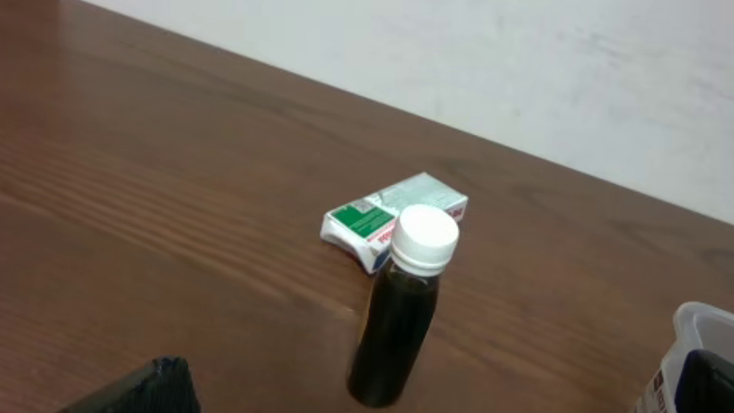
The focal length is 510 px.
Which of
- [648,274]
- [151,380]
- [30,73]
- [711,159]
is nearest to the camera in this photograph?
[151,380]

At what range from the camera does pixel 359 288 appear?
0.355 metres

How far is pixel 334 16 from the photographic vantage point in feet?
1.934

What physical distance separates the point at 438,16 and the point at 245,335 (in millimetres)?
406

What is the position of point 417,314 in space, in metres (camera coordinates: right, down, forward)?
(0.025, 0.052, 0.244)

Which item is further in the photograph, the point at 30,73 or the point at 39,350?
the point at 30,73

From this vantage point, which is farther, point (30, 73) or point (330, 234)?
point (30, 73)

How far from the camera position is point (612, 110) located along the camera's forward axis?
1.792ft

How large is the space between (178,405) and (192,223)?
11.55 inches

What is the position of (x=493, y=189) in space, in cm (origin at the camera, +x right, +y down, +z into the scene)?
(13.0, -1.8, 51.0)

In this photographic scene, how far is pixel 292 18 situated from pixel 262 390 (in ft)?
1.505

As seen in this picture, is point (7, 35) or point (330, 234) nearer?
point (330, 234)

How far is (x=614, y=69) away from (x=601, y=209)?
0.153m

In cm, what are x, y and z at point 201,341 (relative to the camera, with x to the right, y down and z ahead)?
(-9.0, 7.5, 29.4)

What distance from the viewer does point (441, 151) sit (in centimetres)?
55.6

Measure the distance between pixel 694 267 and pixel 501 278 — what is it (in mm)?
232

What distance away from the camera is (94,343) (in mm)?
281

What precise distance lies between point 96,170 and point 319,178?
16.9cm

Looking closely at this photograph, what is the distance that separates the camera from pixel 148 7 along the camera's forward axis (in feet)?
2.145

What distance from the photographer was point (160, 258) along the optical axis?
0.341m

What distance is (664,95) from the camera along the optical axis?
521mm

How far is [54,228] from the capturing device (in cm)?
34.3

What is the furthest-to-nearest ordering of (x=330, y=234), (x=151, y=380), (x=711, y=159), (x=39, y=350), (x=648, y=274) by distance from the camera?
(x=711, y=159) → (x=648, y=274) → (x=330, y=234) → (x=39, y=350) → (x=151, y=380)
